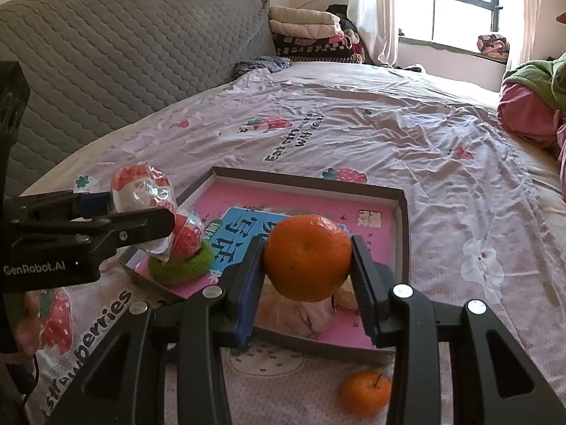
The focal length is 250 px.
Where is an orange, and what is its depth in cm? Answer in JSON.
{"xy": [307, 251], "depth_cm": 9.9}
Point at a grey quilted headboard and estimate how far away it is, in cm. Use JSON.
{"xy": [109, 60], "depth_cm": 58.7}
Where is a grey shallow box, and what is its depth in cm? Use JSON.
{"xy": [364, 193], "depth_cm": 35.4}
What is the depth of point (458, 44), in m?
2.253
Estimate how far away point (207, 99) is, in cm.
79.6
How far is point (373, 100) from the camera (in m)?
0.777
